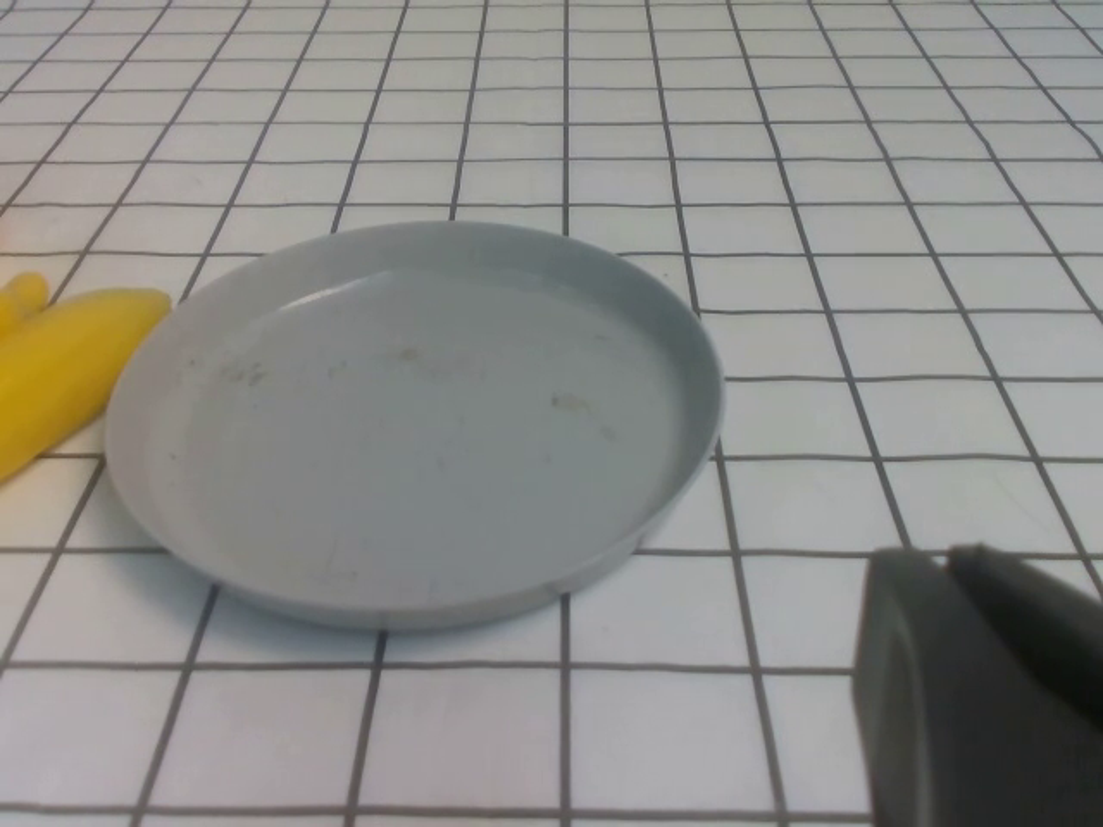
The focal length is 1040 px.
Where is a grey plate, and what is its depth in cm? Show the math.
Location: (404, 426)
Edges: (107, 425), (717, 425)
Size in the image = 717 - 107 = 610 px
Physical size ≈ 19.2 cm
Depth = focal length × physical size / size in the image = 1040 × 19.2 / 610 = 32.7 cm
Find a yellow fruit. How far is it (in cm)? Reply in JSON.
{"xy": [62, 360], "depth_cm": 34.6}
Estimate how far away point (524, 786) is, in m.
0.26
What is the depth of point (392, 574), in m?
0.30
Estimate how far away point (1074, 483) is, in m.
0.34
